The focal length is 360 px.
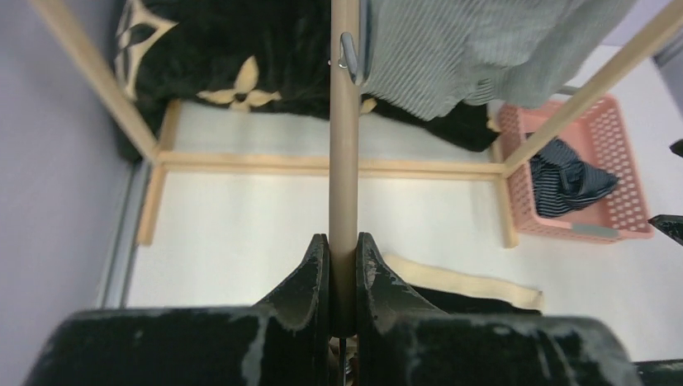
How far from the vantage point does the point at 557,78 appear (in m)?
0.419

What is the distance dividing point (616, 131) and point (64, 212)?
2.988ft

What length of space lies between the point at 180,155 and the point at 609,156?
77.3cm

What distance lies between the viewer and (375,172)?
0.640m

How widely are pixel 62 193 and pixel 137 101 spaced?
0.176 meters

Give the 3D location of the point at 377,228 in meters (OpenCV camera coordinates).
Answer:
(0.061, 0.060, 0.596)

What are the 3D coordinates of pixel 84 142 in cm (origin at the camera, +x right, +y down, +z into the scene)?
(-36.6, -7.3, 51.3)

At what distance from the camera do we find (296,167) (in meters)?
0.617

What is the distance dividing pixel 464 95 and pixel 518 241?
294 mm

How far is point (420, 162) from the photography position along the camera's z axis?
2.088 ft

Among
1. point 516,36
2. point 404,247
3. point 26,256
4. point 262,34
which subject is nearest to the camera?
point 516,36

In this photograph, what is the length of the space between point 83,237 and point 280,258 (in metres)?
0.279

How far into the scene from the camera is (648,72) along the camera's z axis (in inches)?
32.79

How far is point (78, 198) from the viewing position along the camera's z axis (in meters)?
0.502

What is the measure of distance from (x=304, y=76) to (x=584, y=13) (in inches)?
14.99

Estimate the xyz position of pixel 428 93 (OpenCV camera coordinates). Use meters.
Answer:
(0.102, -0.117, 0.418)

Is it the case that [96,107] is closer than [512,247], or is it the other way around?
[96,107]

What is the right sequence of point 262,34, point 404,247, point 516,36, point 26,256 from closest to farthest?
point 516,36, point 26,256, point 262,34, point 404,247

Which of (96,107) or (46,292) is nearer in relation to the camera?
(46,292)

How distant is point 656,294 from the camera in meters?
0.599

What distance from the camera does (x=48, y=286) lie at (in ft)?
1.468

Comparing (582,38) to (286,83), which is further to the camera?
(286,83)

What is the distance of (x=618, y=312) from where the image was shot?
0.579m
